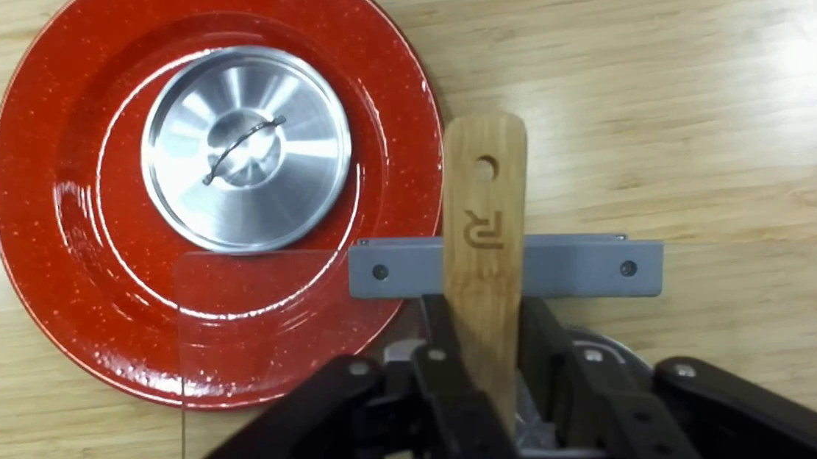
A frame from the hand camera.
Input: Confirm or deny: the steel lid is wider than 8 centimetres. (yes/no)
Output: Yes.
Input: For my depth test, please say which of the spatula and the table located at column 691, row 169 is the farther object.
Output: The table is more distant.
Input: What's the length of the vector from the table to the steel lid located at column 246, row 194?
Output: Approximately 24.5 centimetres.
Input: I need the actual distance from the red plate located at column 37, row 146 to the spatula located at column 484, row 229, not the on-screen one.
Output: Close to 27.5 centimetres.
